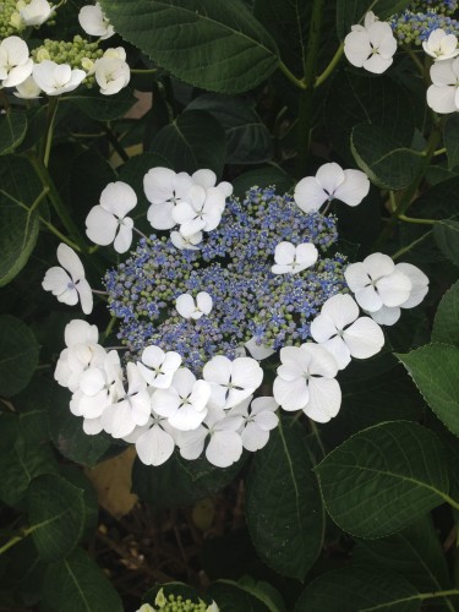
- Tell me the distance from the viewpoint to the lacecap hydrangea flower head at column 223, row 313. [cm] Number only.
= 59.4
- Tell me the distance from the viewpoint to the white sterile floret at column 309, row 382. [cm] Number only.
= 56.6
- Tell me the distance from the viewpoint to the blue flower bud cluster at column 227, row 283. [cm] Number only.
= 59.5
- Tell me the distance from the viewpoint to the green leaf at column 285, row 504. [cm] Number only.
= 68.0
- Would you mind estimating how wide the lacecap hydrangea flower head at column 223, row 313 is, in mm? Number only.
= 183
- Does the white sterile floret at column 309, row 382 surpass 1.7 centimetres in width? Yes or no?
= yes
